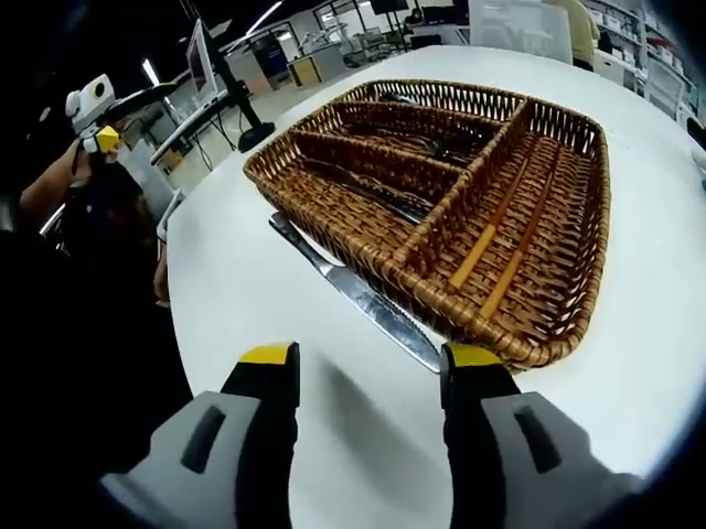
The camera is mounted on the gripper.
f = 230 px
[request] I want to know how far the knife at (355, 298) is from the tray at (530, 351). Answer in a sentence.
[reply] They're about 118 mm apart.
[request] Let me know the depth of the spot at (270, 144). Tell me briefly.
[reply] Looks like 275 mm.
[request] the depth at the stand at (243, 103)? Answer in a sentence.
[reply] I'd estimate 577 mm.
